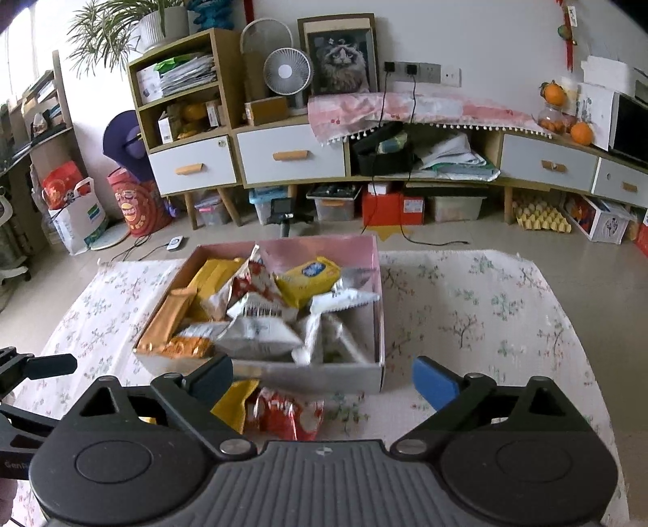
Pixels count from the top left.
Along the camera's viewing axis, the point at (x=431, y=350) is 0.285 m out.
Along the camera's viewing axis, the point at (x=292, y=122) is 0.864 m out.
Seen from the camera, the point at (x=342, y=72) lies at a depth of 0.930 m.
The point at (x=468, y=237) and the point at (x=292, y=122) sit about 0.723 m from each other.
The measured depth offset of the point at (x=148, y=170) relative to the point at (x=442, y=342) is 0.776 m.
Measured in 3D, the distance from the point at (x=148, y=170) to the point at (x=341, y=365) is 1.272 m.
